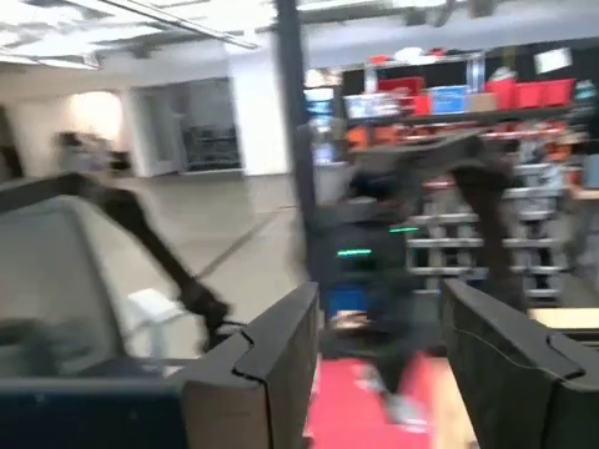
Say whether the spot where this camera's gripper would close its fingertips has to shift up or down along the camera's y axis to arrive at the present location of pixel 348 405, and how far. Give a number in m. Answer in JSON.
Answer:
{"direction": "down", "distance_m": 0.286}

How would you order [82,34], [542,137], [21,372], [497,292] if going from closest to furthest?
[497,292], [21,372], [542,137], [82,34]

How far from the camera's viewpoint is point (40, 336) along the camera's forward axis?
1.323m

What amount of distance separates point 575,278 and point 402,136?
5.175ft

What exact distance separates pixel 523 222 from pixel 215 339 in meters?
1.952

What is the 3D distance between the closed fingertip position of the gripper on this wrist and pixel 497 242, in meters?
0.627

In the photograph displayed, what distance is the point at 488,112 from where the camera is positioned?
6.815 feet

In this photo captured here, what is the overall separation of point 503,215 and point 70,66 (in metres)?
5.891

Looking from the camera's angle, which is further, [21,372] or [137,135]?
[137,135]

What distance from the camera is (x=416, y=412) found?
62.4 cm

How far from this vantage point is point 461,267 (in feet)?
7.514

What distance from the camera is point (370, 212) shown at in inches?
14.99

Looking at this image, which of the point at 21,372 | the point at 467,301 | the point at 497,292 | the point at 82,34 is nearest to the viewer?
the point at 467,301

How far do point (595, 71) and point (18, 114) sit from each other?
6804 mm

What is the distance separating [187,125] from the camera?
5450 mm

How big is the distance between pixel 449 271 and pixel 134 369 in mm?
1721

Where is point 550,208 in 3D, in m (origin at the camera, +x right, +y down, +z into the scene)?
(1.396, -0.087, 2.102)

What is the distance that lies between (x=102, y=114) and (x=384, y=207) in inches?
227.50

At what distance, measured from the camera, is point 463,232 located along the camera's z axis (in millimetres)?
2271

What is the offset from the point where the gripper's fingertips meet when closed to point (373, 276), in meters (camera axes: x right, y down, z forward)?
(0.054, 0.033, 0.294)

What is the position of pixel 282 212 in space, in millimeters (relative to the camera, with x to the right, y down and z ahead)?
(-197, -149, 5128)

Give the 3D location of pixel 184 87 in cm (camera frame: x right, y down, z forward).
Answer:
(-146.4, -175.5, 533.3)

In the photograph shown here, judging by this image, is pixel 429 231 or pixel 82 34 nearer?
pixel 429 231

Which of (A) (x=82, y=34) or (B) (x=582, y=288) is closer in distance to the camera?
(B) (x=582, y=288)

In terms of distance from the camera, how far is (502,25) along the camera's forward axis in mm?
4217

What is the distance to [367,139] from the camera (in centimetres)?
273.5

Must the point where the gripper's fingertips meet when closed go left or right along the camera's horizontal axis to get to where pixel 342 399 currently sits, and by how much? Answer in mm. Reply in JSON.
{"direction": "right", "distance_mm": 54}
